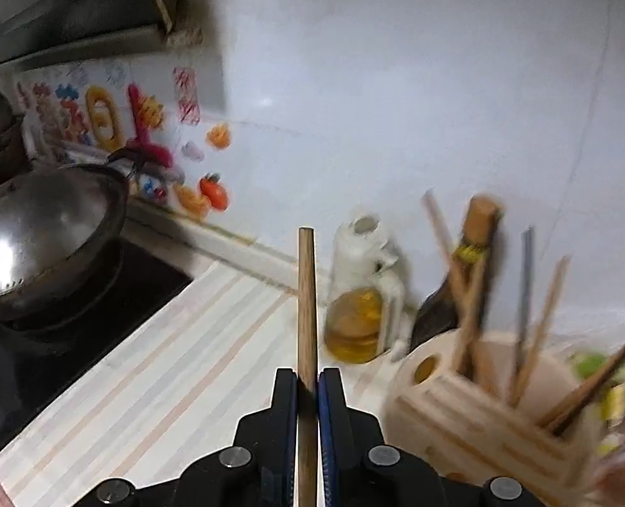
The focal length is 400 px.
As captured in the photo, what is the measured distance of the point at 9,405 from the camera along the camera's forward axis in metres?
0.383

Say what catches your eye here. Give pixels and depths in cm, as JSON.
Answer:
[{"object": "wok", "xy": [35, 239], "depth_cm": 42.6}, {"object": "wooden utensil holder", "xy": [488, 418], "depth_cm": 19.9}]

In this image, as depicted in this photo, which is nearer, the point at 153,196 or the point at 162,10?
the point at 162,10

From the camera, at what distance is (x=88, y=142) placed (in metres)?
0.707

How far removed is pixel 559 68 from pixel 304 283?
0.937 ft

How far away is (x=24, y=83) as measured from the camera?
75.2cm

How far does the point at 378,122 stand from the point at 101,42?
351 mm

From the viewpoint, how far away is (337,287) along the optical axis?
41.8 cm

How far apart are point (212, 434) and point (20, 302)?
27.5 cm

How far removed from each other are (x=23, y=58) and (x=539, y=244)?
85.6cm

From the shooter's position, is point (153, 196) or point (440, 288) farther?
point (153, 196)

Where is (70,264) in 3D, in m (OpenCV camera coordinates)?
(-0.282, 0.010, 0.399)

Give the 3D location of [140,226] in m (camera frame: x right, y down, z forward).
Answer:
(-0.329, -0.056, 0.705)

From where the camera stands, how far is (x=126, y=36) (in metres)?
0.358

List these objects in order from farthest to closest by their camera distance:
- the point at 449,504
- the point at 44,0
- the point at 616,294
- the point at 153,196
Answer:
the point at 153,196
the point at 44,0
the point at 616,294
the point at 449,504

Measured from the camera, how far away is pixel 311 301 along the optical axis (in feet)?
0.443

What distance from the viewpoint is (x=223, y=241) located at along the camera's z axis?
606mm

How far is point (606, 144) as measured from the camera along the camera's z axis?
25.7cm
